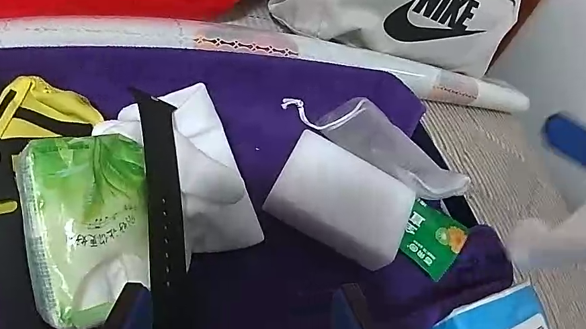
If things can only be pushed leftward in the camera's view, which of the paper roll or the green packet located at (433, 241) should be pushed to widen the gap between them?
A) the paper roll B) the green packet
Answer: A
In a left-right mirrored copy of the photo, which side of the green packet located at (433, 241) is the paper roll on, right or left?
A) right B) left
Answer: A
